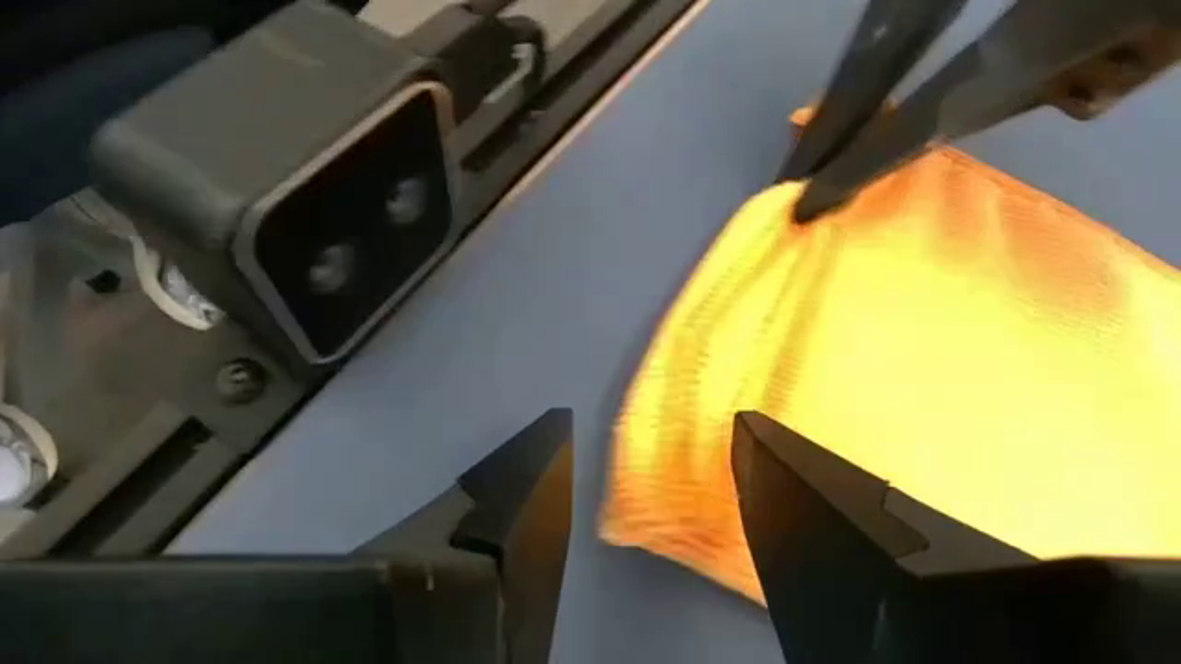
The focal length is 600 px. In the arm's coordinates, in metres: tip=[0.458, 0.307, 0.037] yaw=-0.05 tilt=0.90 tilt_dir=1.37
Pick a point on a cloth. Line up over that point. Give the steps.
Cloth: pixel (945, 325)
Spot straight below the gripper: (636, 457)
Offset right in the image ≈ 0.083 m
Offset up in the image ≈ 0.040 m
Image right, in the arm's axes = (cos(yaw), sin(yaw)) = (cos(-0.05), sin(-0.05)) = (0.999, -0.050)
Image up, in the arm's axes = (-sin(yaw), cos(yaw)) = (0.050, 0.999)
Move = offset right × image right + offset up × image up = 0.083 × (0.999, -0.050) + 0.040 × (0.050, 0.999) = (0.085, 0.036) m
New position = tip + move = (0.458, 0.307) + (0.085, 0.036) = (0.543, 0.343) m
Distance to move = √(0.085² + 0.036²) = 0.092 m
Lined up already (within 0.02 m)? 0.092 ≥ 0.02, so no
